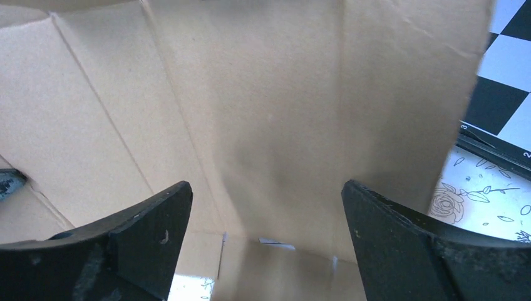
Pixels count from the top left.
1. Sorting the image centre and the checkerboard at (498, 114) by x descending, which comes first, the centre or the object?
The object.
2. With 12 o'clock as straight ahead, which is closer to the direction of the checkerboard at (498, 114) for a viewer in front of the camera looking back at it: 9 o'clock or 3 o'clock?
9 o'clock.
